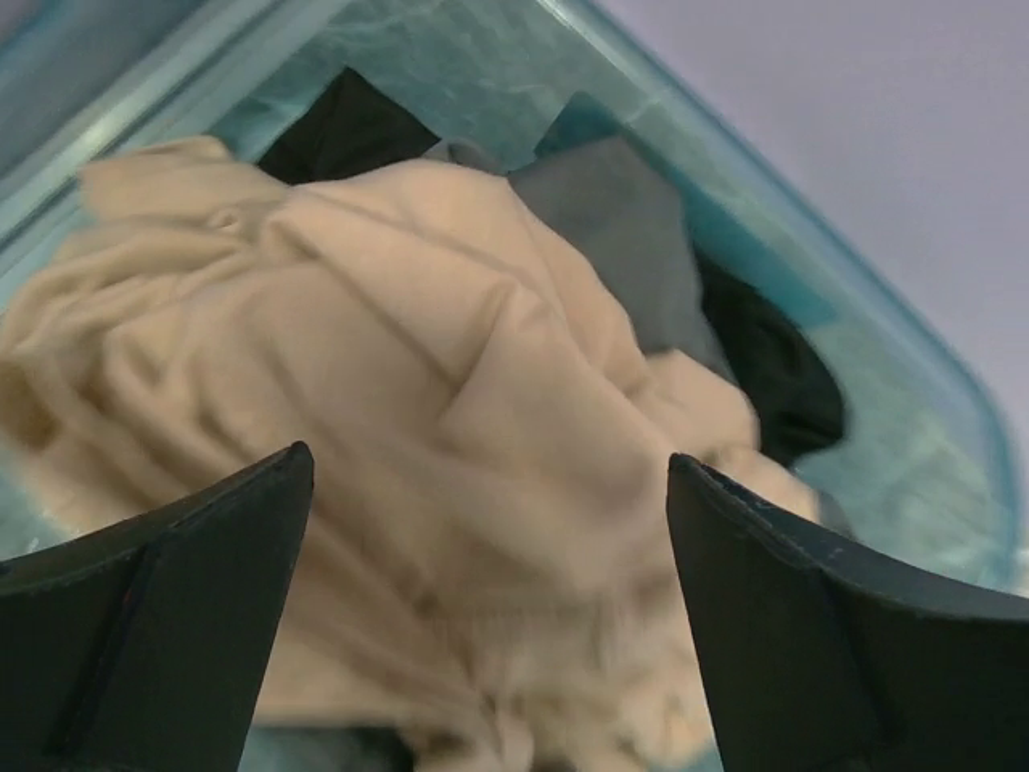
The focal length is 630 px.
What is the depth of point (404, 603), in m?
0.19
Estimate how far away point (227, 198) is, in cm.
19.6
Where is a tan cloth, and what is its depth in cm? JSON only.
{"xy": [391, 317], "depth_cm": 16.7}
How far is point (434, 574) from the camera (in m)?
0.19
